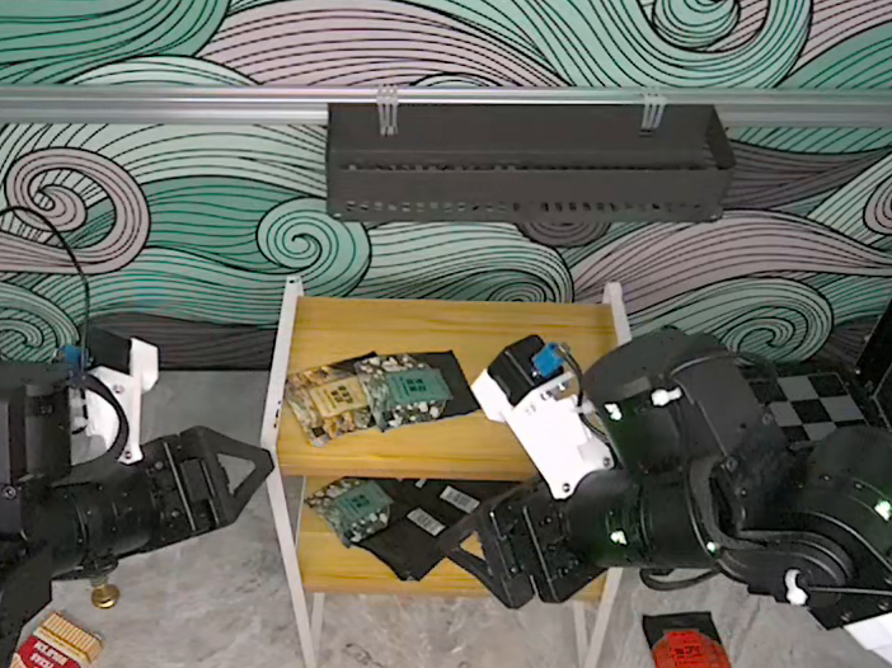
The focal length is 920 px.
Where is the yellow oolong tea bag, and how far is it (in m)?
(329, 400), 0.743 m
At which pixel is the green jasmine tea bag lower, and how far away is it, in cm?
(355, 507), 88.7 cm
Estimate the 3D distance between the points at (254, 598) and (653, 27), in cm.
72.6
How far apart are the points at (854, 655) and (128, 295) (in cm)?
94.2
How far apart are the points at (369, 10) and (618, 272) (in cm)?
45.4
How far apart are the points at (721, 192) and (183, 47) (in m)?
0.562
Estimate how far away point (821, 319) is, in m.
1.229
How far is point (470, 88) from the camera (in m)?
0.975
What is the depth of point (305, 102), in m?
0.963
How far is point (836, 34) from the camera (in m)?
0.938
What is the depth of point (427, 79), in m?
0.974
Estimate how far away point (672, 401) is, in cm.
42.6
